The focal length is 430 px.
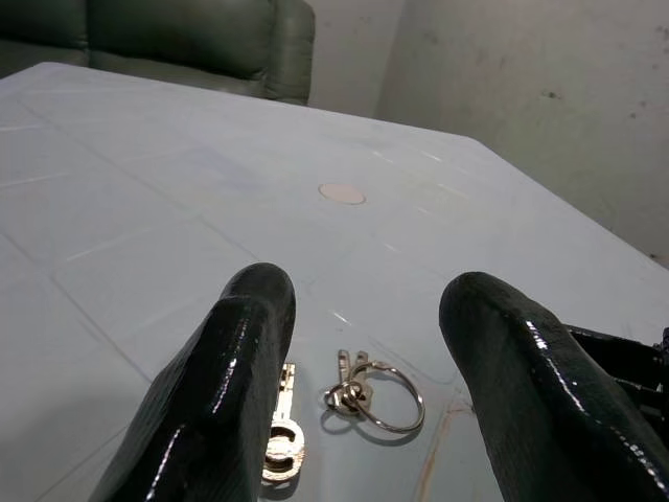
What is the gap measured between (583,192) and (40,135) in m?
0.921

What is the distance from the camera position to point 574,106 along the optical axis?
35.59 inches

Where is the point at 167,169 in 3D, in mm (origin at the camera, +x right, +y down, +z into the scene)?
(-165, -75, 400)

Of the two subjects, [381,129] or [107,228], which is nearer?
[107,228]

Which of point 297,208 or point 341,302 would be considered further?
point 297,208

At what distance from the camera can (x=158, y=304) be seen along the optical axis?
0.776ft

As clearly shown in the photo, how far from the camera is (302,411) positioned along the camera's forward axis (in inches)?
7.72

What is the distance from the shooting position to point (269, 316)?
7.6 cm

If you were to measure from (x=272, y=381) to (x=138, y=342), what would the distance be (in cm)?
15.8

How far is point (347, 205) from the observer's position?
16.68 inches

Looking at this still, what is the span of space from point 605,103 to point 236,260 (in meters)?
0.879

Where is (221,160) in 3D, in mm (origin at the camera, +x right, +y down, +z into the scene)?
(-129, -95, 454)

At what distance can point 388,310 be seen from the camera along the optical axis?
28.3 cm

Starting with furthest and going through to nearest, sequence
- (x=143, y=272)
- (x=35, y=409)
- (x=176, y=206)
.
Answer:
(x=176, y=206)
(x=143, y=272)
(x=35, y=409)

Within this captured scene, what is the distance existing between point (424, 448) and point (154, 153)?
14.89 inches

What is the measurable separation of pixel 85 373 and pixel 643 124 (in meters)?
0.974

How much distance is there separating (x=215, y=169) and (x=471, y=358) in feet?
1.262

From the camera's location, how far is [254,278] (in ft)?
0.310

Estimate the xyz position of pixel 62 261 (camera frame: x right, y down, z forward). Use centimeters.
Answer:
(-16.6, 0.8, 25.0)

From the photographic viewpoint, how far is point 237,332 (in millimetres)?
68

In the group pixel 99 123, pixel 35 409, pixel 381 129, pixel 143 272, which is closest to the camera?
pixel 35 409

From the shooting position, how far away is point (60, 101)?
0.507 metres

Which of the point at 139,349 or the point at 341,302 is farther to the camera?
the point at 341,302
